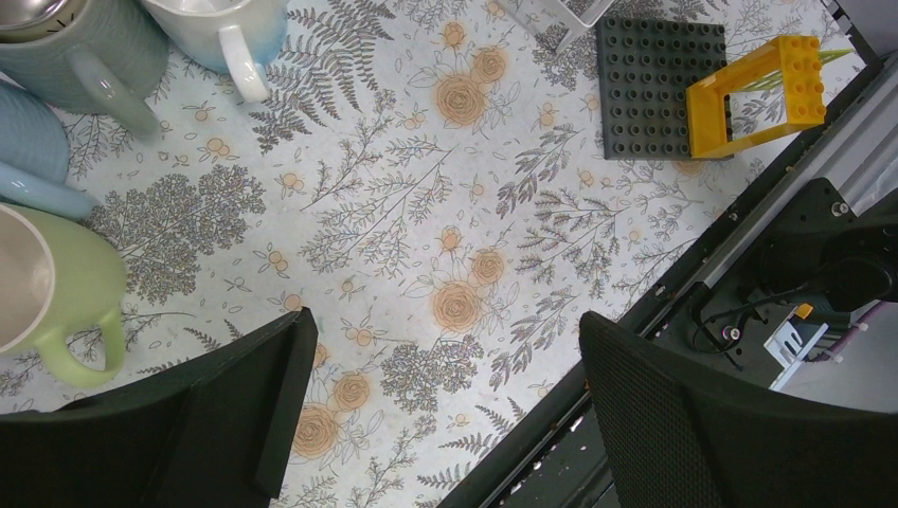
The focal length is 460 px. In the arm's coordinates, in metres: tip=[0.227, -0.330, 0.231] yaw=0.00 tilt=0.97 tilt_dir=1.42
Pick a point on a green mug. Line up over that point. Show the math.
Green mug: at (64, 275)
Where the gripper would land: (388, 303)
Offset right in the image ≈ -0.178 m
Offset up in the image ≈ 0.016 m
Image right, in the arm's axes = (cos(yaw), sin(yaw)) = (cos(0.00), sin(0.00)) = (1.000, 0.000)
Image up, in the arm's axes = (-sin(yaw), cos(yaw)) = (0.000, 1.000)
Move = offset right · image right + offset up · image up = -0.178 · (1.000, 0.000) + 0.016 · (0.000, 1.000) = (-0.178, 0.016) m
Goal = tip + move = (0.227, -0.330) + (-0.178, 0.016) = (0.049, -0.314) m
Distance to move = √((-0.178)² + 0.016²) = 0.179 m
Lined up before the move (within 0.02 m)? 0.179 ≥ 0.02, so no
